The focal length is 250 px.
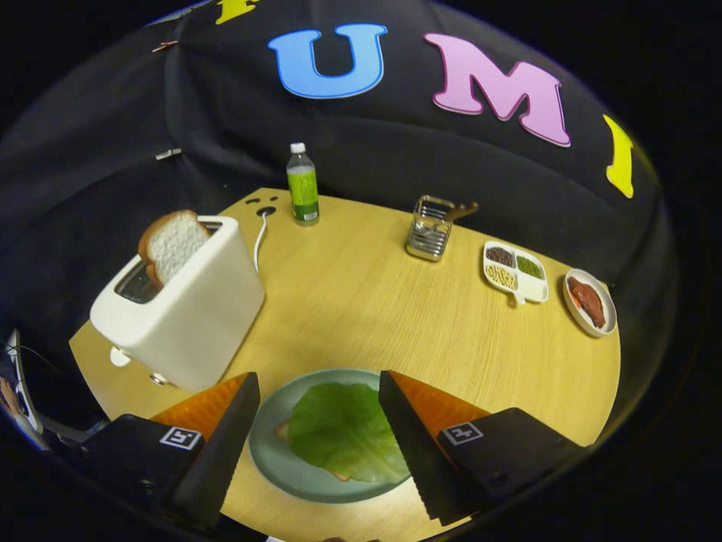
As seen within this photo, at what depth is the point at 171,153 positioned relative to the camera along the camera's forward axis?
24.47 inches

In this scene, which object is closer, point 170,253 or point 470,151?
point 170,253

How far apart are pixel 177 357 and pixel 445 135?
68.0cm

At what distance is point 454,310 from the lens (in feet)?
1.249

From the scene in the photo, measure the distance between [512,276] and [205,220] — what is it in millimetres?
544

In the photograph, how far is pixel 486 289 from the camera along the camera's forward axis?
1.396ft

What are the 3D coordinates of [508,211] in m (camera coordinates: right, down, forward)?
(0.400, -0.180, 0.556)

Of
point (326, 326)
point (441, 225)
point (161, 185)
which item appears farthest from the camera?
point (161, 185)

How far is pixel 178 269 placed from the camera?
7.92 inches

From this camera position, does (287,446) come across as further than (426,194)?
No

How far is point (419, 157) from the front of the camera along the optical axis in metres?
0.549

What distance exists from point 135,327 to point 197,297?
0.242 ft

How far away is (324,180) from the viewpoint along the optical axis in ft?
2.237

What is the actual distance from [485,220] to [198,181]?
0.999 m

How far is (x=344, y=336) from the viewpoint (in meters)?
0.330

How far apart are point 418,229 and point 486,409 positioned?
37.4cm

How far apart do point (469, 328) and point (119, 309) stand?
0.451 metres

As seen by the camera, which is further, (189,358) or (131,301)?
(189,358)

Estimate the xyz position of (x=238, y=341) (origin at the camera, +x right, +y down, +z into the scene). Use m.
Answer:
(-0.159, 0.107, 0.285)

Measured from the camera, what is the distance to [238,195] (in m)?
0.826

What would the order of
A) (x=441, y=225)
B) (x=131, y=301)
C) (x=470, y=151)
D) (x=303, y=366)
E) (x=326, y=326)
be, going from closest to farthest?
(x=131, y=301), (x=303, y=366), (x=326, y=326), (x=441, y=225), (x=470, y=151)

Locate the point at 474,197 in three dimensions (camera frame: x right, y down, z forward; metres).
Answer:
(0.302, -0.217, 0.570)

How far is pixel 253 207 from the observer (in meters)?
0.652
